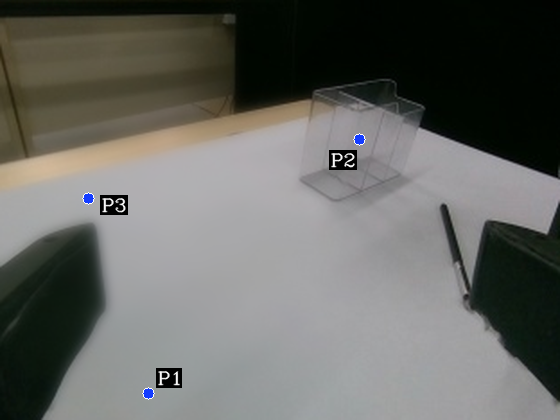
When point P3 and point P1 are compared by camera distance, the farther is point P3.
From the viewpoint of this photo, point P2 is 381 mm away.
